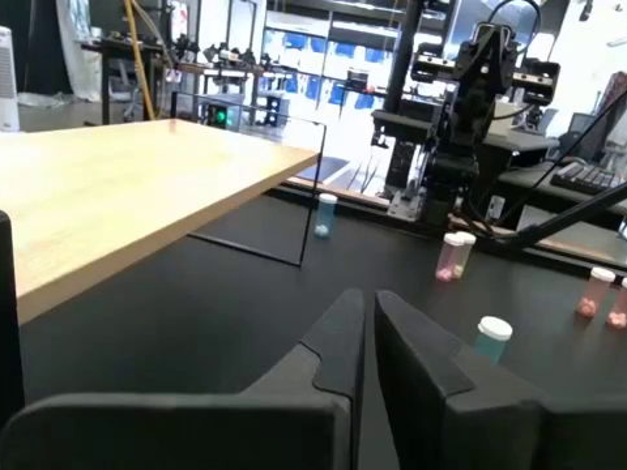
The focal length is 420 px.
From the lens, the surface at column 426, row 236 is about 72 cm away.
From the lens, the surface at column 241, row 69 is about 360 cm away.
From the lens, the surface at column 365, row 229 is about 71 cm away.
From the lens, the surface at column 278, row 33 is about 364 cm away.
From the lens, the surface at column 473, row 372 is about 6 cm away.
